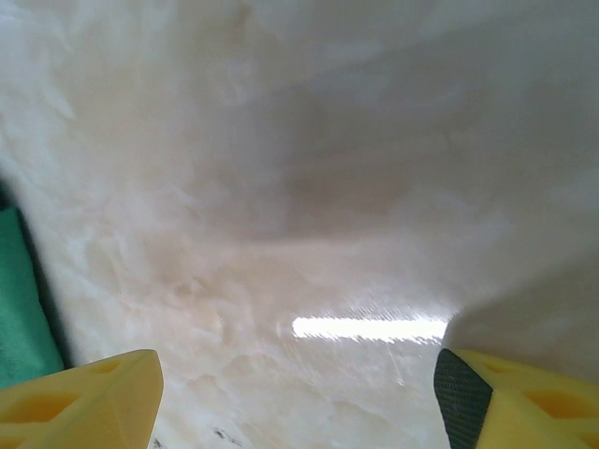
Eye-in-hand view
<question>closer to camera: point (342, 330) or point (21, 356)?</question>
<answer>point (342, 330)</answer>
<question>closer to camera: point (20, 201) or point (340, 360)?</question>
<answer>point (340, 360)</answer>
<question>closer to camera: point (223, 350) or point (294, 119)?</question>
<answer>point (294, 119)</answer>
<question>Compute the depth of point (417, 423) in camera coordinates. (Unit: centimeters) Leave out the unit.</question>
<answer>10.6</answer>
